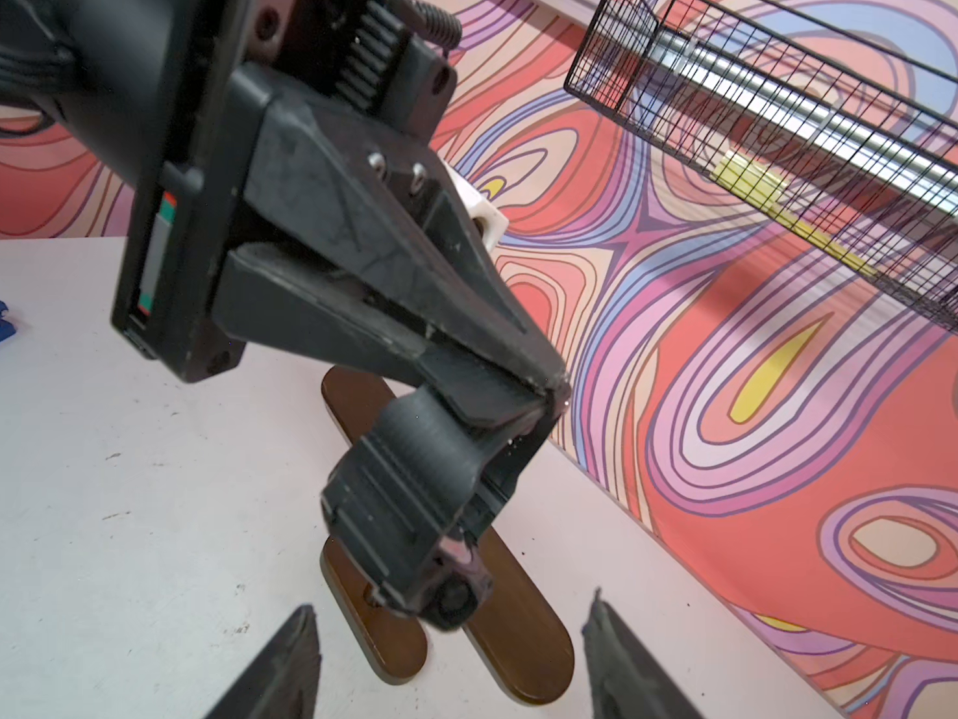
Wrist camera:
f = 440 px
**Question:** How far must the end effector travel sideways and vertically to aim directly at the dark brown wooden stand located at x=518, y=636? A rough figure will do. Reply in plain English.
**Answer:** In the wrist camera view, aligning the jaws with the dark brown wooden stand located at x=518, y=636 takes a move of 1 in right and 6 in down.

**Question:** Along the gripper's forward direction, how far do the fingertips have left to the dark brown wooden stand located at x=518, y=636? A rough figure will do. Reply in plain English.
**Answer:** Along the tool axis, the dark brown wooden stand located at x=518, y=636 sits beyond the tool tip by 4 in.

